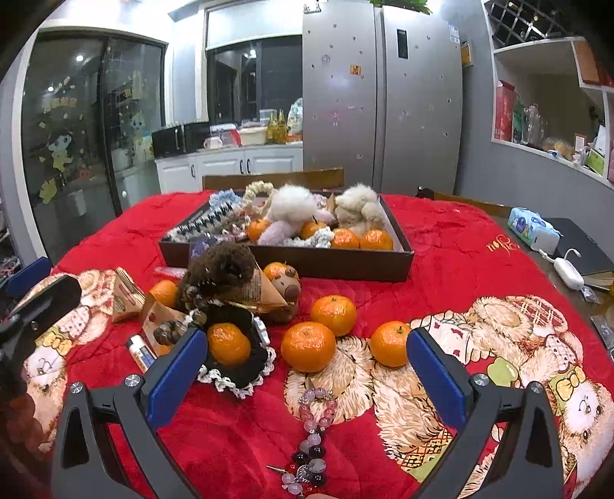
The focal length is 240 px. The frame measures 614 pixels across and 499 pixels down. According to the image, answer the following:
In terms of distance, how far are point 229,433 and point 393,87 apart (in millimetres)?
1402

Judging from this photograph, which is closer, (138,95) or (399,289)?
(399,289)

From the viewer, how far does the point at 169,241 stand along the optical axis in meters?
0.27

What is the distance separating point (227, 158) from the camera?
5.819ft

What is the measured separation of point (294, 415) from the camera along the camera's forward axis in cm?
13.5

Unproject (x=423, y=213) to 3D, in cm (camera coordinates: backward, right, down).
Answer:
(-44.0, 23.9, -9.7)

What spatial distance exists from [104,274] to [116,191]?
1.74 metres

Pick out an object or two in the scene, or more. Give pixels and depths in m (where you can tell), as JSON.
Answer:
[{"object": "brown plush", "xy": [220, 268], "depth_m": 0.140}, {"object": "dark tray", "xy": [345, 264], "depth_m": 0.253}, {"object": "tissue pack", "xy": [531, 228]}, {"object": "bead bracelet", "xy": [313, 433]}, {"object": "dark notebook", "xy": [587, 250]}, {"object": "white charger", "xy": [567, 270]}]

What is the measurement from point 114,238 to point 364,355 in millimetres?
489

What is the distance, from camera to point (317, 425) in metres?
0.13

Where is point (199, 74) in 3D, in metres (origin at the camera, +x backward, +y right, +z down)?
(-1.474, -0.973, -1.685)

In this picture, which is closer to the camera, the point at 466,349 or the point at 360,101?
the point at 466,349

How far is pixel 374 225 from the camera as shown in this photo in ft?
0.92

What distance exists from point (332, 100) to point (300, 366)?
4.136 ft

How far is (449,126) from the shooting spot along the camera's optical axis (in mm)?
987

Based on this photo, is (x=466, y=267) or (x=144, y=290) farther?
(x=466, y=267)

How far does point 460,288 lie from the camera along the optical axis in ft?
0.80

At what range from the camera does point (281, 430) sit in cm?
12.5
